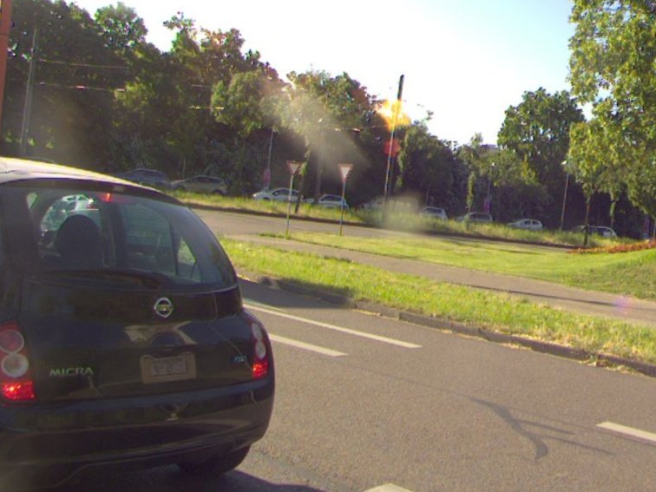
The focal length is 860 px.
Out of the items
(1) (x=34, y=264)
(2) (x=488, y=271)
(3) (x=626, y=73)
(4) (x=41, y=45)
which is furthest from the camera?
(4) (x=41, y=45)

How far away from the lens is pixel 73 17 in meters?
73.8

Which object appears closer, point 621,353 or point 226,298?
point 226,298

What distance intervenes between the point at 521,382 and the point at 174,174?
7047 centimetres

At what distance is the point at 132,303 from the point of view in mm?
4040

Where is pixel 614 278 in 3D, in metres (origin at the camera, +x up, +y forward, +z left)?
(-0.87, 22.67, -7.88)

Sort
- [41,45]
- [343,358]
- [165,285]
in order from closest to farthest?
[165,285] → [343,358] → [41,45]

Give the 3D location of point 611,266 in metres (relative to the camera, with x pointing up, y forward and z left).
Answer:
(-0.61, 24.25, -8.34)

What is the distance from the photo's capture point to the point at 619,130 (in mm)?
19397

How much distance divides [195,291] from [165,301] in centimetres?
15

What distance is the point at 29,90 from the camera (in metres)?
68.4

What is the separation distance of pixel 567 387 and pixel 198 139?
234 ft

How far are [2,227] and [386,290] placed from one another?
11.2 m

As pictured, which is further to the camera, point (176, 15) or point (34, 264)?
point (176, 15)

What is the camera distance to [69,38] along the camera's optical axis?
68.4 m

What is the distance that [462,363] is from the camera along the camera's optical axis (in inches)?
372

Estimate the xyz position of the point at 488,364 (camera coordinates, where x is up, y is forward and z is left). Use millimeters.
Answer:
(-1295, 9598, -1832)

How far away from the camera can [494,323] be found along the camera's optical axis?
1196 centimetres

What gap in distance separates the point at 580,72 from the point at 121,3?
64.8 m

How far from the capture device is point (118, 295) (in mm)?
3959

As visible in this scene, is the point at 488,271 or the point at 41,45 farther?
the point at 41,45

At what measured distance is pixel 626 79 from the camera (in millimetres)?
19312

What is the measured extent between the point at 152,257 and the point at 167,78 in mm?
74754
